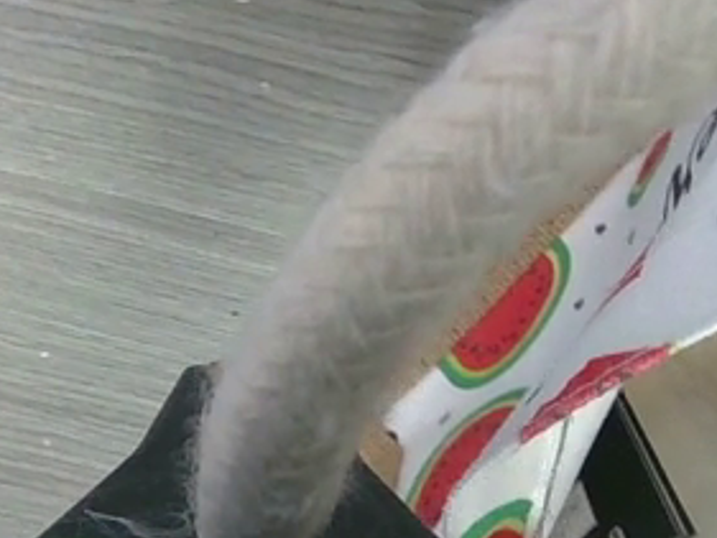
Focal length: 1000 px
Can you see whether the spot at [378, 243] or the spot at [613, 319] is farther from the camera? the spot at [613, 319]
Tell me the distance between the camera and the spot at [19, 197]. Use centimetres. 26.7 centimetres
From where the camera stands, is the spot at [458, 177] or the spot at [386, 100] closer? the spot at [458, 177]
distance camera the spot at [386, 93]
Use centimetres. 25.8 centimetres
